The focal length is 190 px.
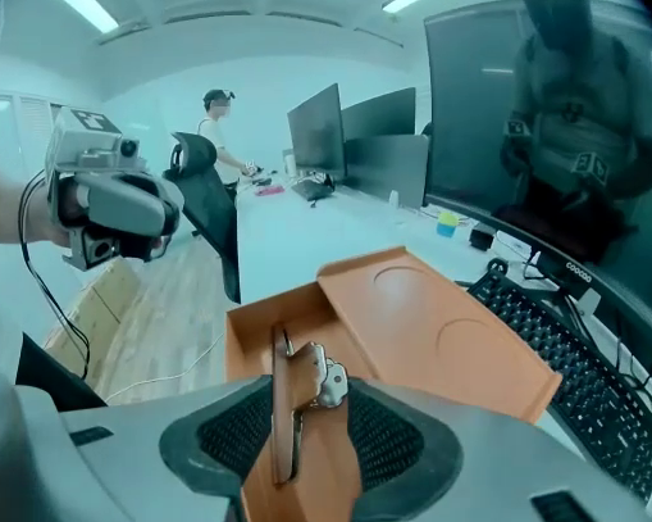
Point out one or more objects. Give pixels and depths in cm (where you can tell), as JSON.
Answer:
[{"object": "flat orange lid", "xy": [447, 327], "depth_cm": 16.5}, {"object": "black keyboard", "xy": [594, 384]}, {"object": "dark monitor", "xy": [537, 122]}, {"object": "office chair", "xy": [210, 212], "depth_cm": 71.1}]

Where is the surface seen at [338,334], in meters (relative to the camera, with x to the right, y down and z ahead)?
(0.017, 0.093, 0.237)

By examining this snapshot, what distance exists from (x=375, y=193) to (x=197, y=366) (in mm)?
1364

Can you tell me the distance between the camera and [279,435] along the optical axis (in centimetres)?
12.9

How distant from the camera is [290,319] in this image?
10.02 inches

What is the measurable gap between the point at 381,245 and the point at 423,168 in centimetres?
33.4

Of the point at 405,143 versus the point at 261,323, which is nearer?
the point at 261,323

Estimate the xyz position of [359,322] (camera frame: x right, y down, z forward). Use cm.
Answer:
(3.3, 5.9, 18.0)

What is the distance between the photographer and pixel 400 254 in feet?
0.899

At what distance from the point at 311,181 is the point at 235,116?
2.280 m

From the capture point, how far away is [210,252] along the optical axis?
7.518 feet

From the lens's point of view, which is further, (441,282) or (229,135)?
(229,135)

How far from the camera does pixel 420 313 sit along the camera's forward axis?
0.602 ft

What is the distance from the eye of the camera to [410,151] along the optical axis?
598 millimetres

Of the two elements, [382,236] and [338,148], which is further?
[338,148]

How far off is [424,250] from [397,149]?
17.17 inches

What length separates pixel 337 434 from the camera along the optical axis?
0.460 feet

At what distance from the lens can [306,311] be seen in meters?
0.260
